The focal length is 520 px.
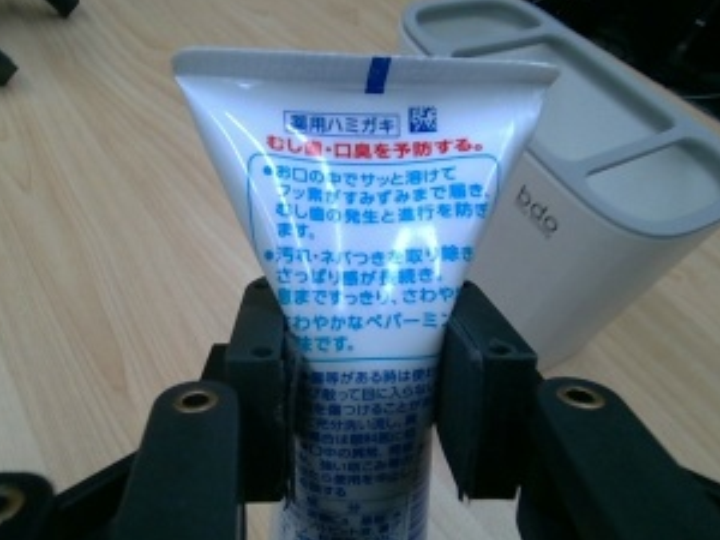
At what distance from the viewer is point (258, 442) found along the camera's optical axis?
0.073 m

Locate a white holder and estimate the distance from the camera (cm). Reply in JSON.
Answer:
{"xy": [601, 214], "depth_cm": 17.2}

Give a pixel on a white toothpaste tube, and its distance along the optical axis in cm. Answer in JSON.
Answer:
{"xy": [366, 214], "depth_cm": 8.2}

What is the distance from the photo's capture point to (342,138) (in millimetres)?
80

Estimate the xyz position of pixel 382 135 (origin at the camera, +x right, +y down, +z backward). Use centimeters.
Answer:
(0.3, -2.1, -8.1)

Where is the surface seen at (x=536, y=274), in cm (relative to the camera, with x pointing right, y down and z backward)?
(6.6, 0.2, -20.2)

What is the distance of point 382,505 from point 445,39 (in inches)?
8.76

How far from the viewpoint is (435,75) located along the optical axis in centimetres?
8.0

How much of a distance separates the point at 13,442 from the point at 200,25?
340 millimetres

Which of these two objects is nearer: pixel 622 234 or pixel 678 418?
pixel 622 234

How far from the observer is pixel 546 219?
0.188 meters

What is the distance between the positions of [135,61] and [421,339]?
0.370 meters

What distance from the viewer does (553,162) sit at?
0.183m

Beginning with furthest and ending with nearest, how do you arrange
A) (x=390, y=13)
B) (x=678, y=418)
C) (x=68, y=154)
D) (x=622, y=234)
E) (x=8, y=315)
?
(x=390, y=13) → (x=68, y=154) → (x=678, y=418) → (x=8, y=315) → (x=622, y=234)

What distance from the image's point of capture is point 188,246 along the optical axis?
0.277m

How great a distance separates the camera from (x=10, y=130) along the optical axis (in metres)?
0.306

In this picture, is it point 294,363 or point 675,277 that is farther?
point 675,277

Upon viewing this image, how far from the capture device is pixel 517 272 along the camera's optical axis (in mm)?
209
